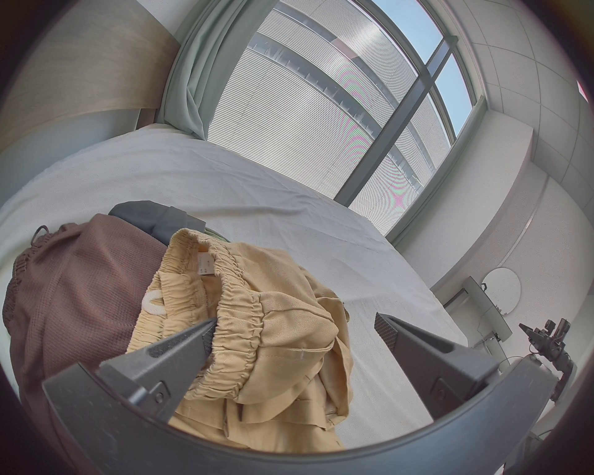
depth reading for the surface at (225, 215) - 13.7 inches
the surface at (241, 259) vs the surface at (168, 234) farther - The surface at (168, 234)
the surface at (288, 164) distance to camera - 45.9 inches
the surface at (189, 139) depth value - 25.5 inches
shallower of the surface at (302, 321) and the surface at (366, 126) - The surface at (302, 321)
